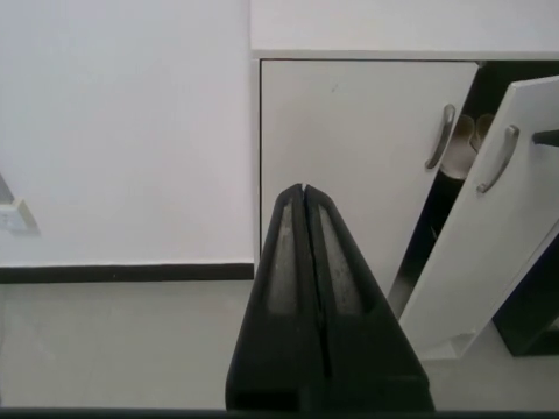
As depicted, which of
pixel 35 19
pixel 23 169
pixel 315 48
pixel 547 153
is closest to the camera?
pixel 315 48

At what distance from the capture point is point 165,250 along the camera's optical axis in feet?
3.101

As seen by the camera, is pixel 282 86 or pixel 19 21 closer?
pixel 282 86

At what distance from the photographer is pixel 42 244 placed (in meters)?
0.908

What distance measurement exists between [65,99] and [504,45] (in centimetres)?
66.9

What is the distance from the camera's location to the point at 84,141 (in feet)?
2.387

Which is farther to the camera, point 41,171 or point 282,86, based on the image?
point 41,171

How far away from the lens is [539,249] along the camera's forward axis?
0.623 m

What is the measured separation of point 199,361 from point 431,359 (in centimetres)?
54.7

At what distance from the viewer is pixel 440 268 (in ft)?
1.919

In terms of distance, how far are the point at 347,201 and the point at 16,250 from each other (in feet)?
2.758

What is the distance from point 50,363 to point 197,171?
0.564 meters

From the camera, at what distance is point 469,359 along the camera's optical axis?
914 mm

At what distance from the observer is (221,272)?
995 mm

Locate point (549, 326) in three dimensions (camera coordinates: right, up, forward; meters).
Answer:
(0.580, -0.252, 0.823)

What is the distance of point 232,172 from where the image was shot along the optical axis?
0.794 metres

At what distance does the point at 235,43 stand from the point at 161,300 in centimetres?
65.3

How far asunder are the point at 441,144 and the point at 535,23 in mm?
190

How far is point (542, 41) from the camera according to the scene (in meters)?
0.418

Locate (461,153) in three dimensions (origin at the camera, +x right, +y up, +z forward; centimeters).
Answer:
(27.5, 8.5, 58.1)

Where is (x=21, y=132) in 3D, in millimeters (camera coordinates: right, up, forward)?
(-483, 145, 706)

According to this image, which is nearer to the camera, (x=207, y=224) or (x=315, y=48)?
(x=315, y=48)

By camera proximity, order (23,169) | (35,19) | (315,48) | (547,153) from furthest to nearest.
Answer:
1. (23,169)
2. (35,19)
3. (547,153)
4. (315,48)
